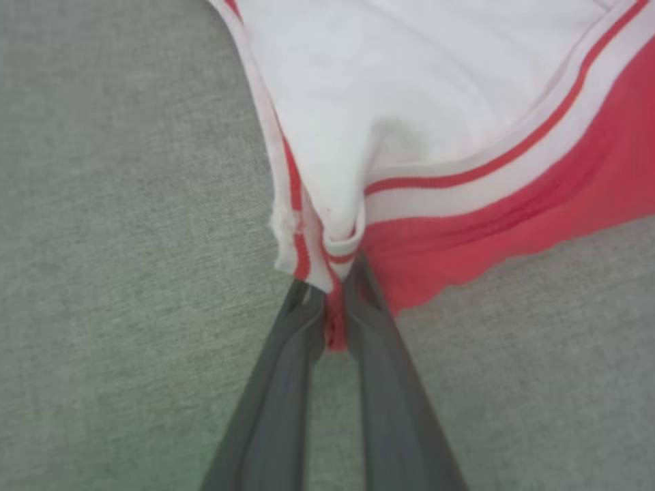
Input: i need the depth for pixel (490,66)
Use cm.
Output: 11.7cm.
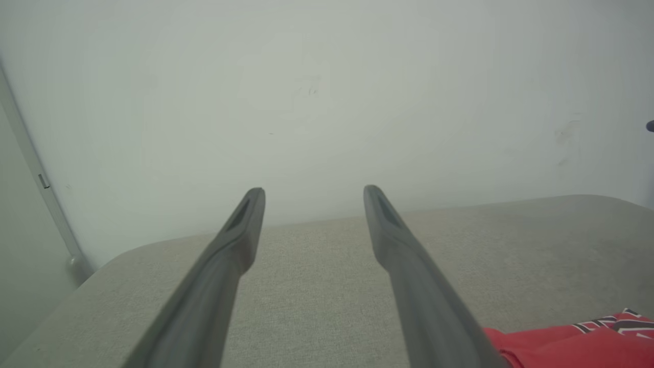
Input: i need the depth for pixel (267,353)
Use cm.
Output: 24.6cm.
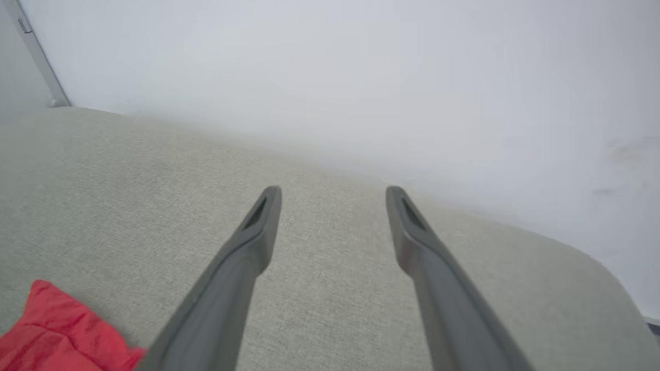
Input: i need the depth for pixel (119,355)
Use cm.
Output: 20.6cm.
